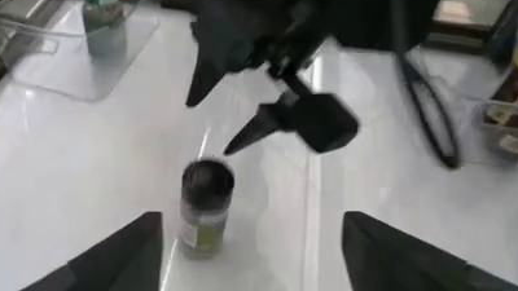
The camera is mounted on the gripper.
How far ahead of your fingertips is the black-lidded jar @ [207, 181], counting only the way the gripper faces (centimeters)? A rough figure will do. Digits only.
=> 22
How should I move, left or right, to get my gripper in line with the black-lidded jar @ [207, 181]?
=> left
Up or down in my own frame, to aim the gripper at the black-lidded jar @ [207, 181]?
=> down
